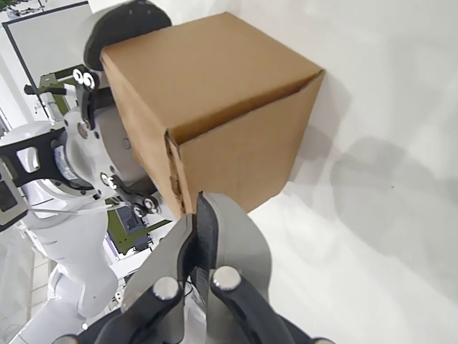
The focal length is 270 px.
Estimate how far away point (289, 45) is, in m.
0.134
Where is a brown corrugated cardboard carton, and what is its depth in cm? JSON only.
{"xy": [215, 103], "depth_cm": 11.0}
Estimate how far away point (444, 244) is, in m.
0.107
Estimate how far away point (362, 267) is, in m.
0.161
